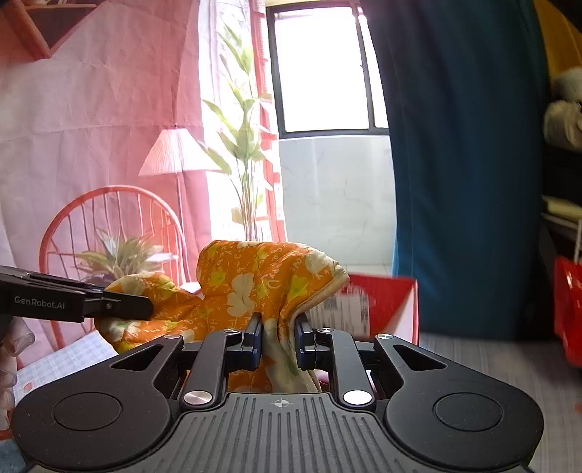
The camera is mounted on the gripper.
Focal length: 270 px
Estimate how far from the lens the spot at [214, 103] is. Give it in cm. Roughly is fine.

about 73 cm

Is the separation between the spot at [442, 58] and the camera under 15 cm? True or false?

false

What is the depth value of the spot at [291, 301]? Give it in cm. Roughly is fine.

about 14 cm

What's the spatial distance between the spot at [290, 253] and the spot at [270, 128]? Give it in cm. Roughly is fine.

about 95 cm

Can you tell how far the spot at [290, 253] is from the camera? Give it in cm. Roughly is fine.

about 16 cm

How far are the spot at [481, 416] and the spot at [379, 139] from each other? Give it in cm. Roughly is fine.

about 208 cm

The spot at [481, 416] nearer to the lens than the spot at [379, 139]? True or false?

true

